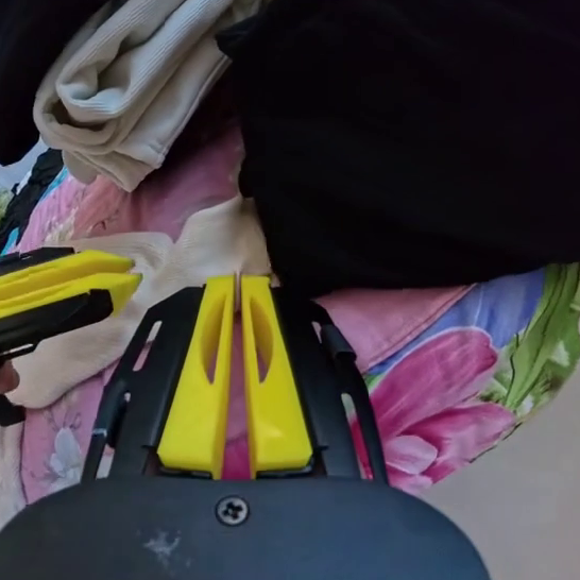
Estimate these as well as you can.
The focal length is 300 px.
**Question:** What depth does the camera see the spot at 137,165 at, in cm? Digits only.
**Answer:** 27.3

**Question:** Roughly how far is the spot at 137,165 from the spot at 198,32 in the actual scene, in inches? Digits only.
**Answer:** 6.0

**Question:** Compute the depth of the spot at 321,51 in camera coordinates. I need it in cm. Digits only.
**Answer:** 14.9

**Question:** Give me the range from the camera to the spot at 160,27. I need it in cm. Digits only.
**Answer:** 18.1

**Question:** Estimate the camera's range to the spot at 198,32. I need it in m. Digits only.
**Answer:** 0.203

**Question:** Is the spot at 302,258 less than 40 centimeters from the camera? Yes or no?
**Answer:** yes

